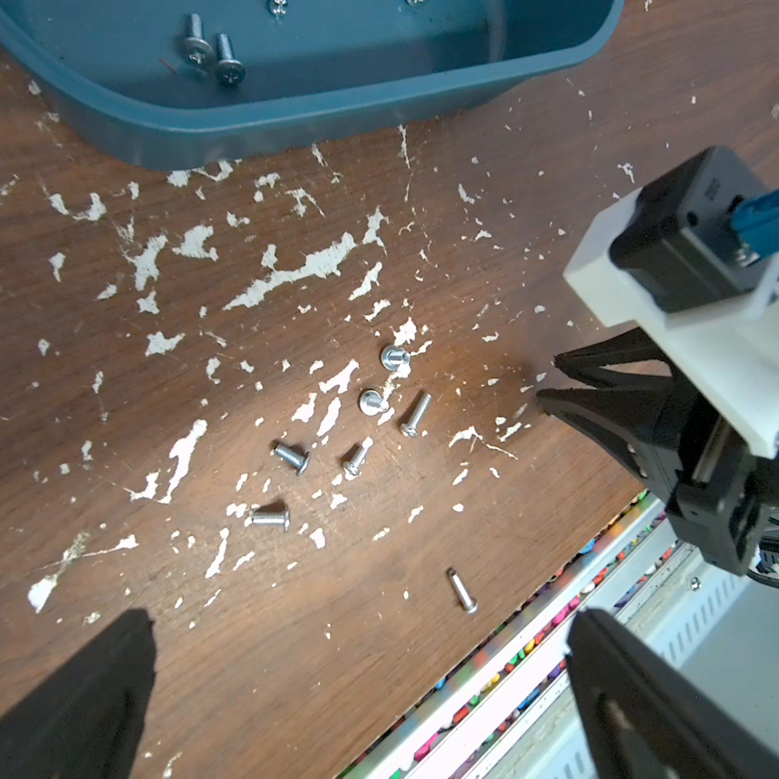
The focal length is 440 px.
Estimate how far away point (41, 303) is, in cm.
15.8
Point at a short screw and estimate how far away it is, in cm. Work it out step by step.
Location: (457, 582)
Edges: (446, 570), (475, 612)
Size in the image = √((475 − 446)² + (612 − 570)²) = 51 px
Actual size ≈ 2.9 cm
Depth = focal length × actual size / size in the image = 440 × 2.9 / 51 = 25.0 cm
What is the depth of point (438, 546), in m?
0.238
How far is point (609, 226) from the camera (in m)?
0.145
